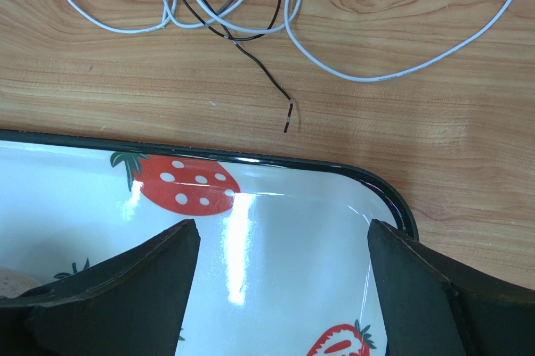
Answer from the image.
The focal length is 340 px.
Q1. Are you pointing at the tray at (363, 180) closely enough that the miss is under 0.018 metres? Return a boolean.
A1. false

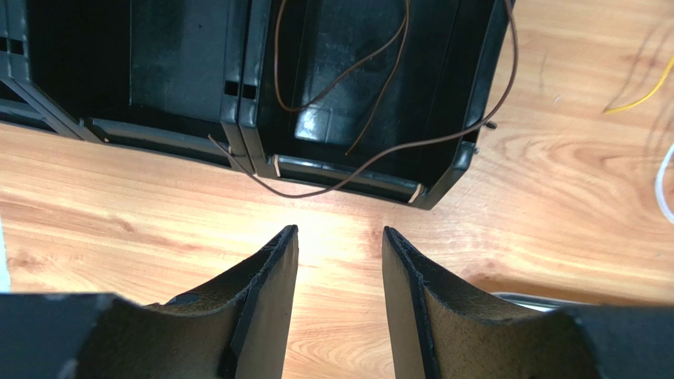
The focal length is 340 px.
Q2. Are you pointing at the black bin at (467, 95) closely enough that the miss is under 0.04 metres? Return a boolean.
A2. false

